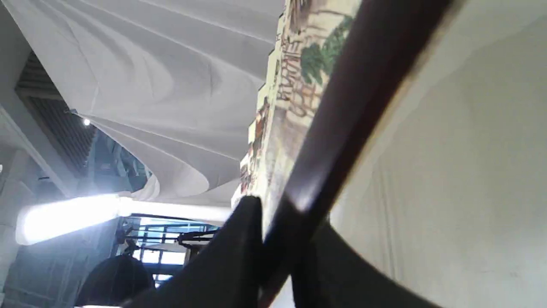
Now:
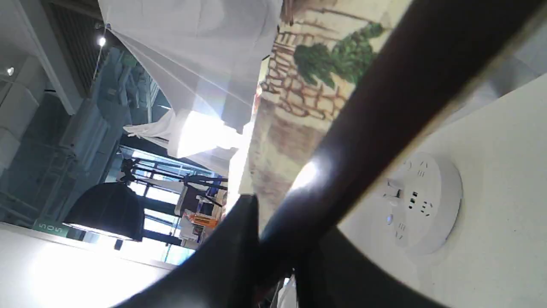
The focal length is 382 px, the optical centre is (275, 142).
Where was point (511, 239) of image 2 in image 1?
hidden
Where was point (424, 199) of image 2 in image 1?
hidden
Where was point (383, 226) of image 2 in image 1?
hidden
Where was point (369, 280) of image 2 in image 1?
on the gripper
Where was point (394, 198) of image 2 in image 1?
hidden
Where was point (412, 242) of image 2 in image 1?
hidden
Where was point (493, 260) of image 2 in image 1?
hidden
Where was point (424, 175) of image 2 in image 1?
hidden
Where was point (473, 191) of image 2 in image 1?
hidden
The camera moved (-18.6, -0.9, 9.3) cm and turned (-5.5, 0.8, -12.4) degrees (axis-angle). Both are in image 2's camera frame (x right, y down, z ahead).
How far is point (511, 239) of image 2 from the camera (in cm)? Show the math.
In image 1: hidden, so can't triangulate
Depth by eye ≈ 40.2 cm
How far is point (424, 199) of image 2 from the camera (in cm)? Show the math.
In image 1: hidden, so can't triangulate
Depth by eye ≈ 53.5 cm
